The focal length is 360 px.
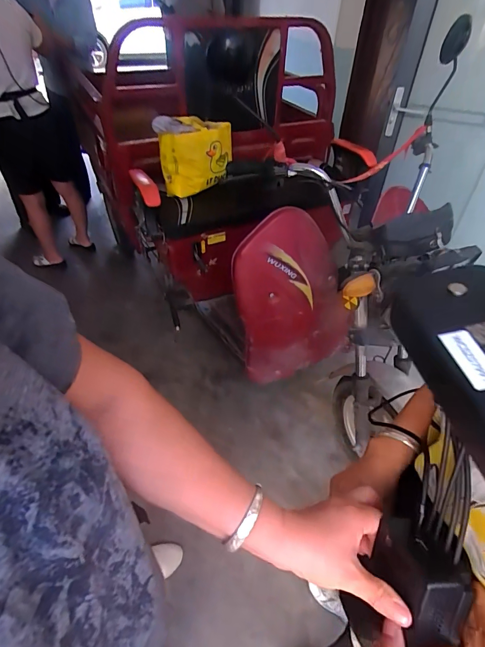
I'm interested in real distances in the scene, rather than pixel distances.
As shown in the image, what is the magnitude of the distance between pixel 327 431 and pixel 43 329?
133.5 centimetres

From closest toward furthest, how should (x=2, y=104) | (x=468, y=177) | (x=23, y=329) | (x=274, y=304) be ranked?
(x=23, y=329) → (x=274, y=304) → (x=468, y=177) → (x=2, y=104)

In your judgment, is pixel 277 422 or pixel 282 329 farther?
pixel 277 422

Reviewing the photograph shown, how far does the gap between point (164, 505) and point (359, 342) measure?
2.503 feet

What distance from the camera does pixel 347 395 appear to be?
1.29 meters

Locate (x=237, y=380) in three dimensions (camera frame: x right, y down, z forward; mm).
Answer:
(-23, 258, 1638)

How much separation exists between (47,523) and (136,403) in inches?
5.56

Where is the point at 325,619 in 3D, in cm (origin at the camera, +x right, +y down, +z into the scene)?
(23.9, 85.8, 104.3)

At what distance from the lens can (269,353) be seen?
122.0 cm

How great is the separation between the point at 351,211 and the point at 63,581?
5.198 feet

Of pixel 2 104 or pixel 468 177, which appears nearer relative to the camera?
pixel 468 177

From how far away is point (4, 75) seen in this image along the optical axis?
5.321ft

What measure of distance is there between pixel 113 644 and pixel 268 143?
1606mm

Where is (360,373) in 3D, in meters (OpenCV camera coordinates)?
(0.343, 0.145, 1.043)

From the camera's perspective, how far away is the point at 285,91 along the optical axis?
1.78 meters

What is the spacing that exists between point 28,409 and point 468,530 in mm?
358

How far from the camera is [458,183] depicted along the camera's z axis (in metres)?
1.45

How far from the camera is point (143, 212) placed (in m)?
1.32

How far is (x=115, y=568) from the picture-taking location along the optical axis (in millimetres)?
268

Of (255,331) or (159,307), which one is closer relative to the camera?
(255,331)

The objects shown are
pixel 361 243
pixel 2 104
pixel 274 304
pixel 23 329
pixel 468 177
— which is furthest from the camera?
pixel 2 104

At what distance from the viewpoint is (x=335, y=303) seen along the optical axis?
1.13m

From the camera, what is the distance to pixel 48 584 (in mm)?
210
